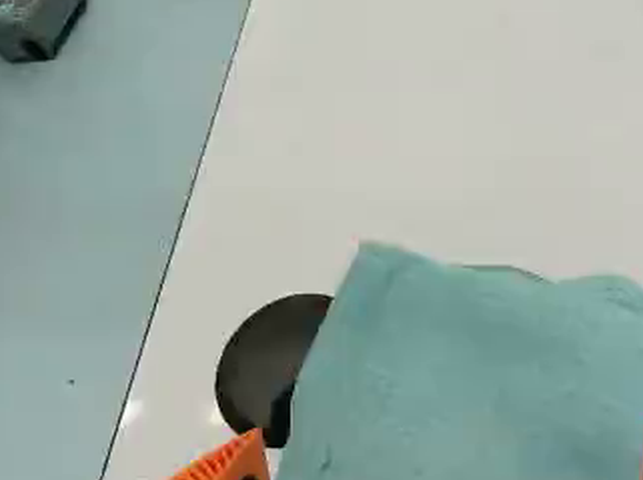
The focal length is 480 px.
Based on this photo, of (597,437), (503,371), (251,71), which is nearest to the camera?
(597,437)

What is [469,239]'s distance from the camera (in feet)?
0.884

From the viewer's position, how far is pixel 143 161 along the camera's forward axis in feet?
5.650

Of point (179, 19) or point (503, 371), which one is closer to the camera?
point (503, 371)

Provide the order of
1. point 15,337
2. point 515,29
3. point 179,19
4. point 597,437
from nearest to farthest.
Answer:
point 597,437
point 515,29
point 15,337
point 179,19

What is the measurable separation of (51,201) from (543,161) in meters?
1.744

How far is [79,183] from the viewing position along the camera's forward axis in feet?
5.795

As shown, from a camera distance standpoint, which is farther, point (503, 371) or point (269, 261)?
point (269, 261)

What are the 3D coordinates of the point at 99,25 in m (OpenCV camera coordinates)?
(-0.807, -0.794, 2.289)

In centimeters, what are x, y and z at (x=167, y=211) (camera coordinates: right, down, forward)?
(-41.8, -6.7, 155.8)

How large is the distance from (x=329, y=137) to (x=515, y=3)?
0.179 meters

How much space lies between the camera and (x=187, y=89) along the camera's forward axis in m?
1.866

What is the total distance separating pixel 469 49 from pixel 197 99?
1563mm

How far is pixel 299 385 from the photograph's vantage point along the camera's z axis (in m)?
0.235

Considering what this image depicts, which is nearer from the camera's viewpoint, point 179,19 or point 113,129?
point 113,129

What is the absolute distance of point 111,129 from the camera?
187.4cm

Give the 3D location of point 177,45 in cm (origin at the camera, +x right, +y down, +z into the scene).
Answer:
(-47.5, -66.6, 203.8)

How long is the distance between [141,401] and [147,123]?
65.61 inches

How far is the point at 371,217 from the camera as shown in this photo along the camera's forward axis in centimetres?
30.2

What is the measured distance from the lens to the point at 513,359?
0.648 ft

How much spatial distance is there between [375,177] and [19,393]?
1.372 metres

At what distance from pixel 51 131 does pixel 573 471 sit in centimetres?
209.8

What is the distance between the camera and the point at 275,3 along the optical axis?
465 mm
